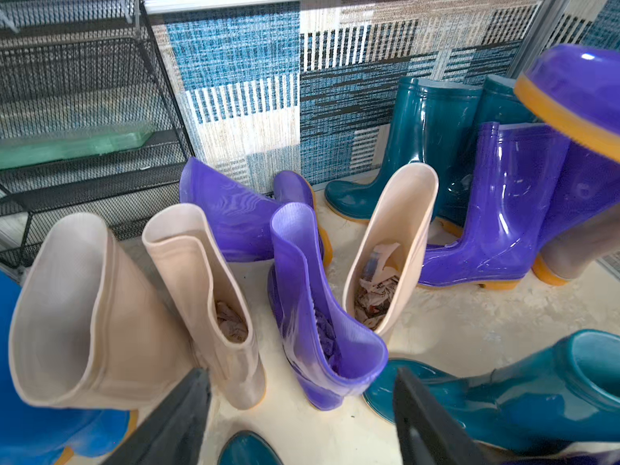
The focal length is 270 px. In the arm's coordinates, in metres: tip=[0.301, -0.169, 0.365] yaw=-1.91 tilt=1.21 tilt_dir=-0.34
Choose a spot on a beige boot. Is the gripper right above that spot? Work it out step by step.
Beige boot: pixel (179, 241)
Spot straight below the gripper: (301, 459)
Gap right in the image ≈ -0.112 m
Gap up in the image ≈ 0.130 m
Image right, in the arm's axes = (cos(yaw), sin(yaw)) = (cos(-1.91), sin(-1.91)) = (-0.333, -0.943)
Image up, in the arm's axes = (-sin(yaw), cos(yaw)) = (0.943, -0.333)
Move = gap right * image right + gap up * image up = -0.112 * (-0.333, -0.943) + 0.130 * (0.943, -0.333) = (0.160, 0.062) m
New position = tip + move = (0.301, -0.169) + (0.160, 0.062) = (0.461, -0.107) m
Length of the move = sqrt(0.160^2 + 0.062^2) = 0.172 m
Lined up (within 0.02 m)? 0.172 >= 0.02, so no
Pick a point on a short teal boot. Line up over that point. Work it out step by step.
Short teal boot: pixel (518, 404)
Spot straight below the gripper: (301, 459)
Gap right in the image ≈ 0.198 m
Gap up in the image ≈ 0.025 m
Image right, in the arm's axes = (cos(yaw), sin(yaw)) = (cos(-1.91), sin(-1.91)) = (-0.333, -0.943)
Image up, in the arm's axes = (-sin(yaw), cos(yaw)) = (0.943, -0.333)
Move = gap right * image right + gap up * image up = 0.198 * (-0.333, -0.943) + 0.025 * (0.943, -0.333) = (-0.042, -0.195) m
New position = tip + move = (0.301, -0.169) + (-0.042, -0.195) = (0.259, -0.364) m
Length of the move = sqrt((-0.042)^2 + (-0.195)^2) = 0.199 m
Lined up to begin with (within 0.02 m)? 0.199 >= 0.02, so no
